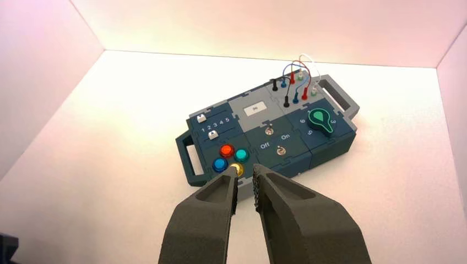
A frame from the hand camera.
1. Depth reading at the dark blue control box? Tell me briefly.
51.3 cm, roughly.
